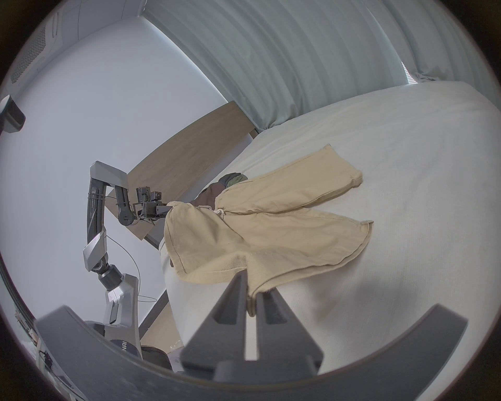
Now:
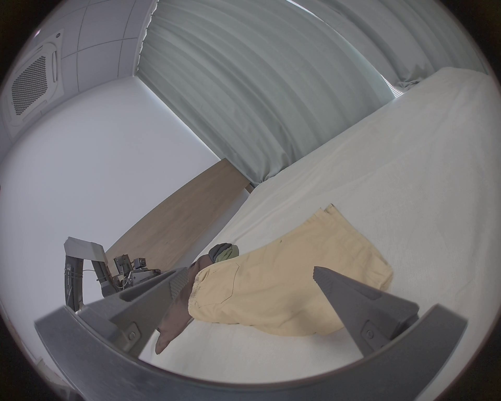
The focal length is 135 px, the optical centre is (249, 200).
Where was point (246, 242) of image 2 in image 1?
[254, 171]
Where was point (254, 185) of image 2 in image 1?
[258, 130]
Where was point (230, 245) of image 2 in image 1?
[239, 174]
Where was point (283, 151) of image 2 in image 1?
[292, 102]
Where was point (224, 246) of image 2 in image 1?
[234, 175]
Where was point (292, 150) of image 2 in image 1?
[301, 103]
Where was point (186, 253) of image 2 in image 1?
[192, 186]
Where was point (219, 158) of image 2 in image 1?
[227, 100]
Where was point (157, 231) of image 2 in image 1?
[166, 165]
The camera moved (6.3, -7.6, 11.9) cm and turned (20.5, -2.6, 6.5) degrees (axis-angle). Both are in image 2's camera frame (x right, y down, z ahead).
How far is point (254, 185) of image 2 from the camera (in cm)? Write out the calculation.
In image 1: (258, 130)
Lens distortion: small
Without the rotation = (258, 130) rotated by (-20.5, 2.6, -6.5) degrees = (258, 183)
Disparity in x = 258 - 254 = 4 px, too small to triangulate
Depth: about 147.1 cm
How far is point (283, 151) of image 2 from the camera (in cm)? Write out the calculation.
In image 1: (292, 102)
Lens distortion: too large to triangulate
Depth: about 108.4 cm
